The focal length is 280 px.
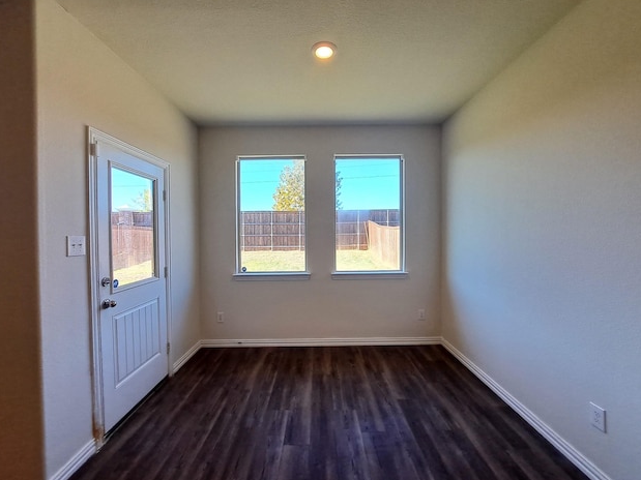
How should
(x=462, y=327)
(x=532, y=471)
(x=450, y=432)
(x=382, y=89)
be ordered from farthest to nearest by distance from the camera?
(x=462, y=327) → (x=382, y=89) → (x=450, y=432) → (x=532, y=471)

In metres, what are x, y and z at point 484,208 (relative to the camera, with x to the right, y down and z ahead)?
(1.47, -0.28, 2.53)

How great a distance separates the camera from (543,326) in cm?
187

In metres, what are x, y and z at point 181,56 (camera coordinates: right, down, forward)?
(-0.99, -1.32, 2.03)

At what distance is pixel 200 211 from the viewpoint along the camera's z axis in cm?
338

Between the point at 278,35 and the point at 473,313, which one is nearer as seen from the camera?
the point at 278,35

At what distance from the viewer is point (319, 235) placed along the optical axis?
11.1 ft

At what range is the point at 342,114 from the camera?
3010 millimetres

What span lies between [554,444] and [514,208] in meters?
1.56

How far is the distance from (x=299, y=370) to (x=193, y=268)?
164 centimetres

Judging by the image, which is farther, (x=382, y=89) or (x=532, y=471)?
(x=382, y=89)

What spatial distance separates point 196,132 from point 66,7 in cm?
170

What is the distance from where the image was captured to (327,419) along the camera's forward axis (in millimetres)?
2061

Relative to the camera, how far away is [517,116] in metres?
2.10

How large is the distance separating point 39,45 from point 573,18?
2.91 metres

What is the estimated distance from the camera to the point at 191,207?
10.4ft

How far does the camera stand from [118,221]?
2053mm

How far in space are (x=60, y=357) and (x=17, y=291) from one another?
421 millimetres

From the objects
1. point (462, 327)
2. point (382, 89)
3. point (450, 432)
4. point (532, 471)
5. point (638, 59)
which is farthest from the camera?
point (462, 327)

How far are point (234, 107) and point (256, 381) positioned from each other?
2.65 meters

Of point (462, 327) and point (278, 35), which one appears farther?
point (462, 327)

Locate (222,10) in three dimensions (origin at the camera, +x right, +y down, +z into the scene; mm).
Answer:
(-564, -1315, 1618)

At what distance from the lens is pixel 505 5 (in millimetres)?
1595
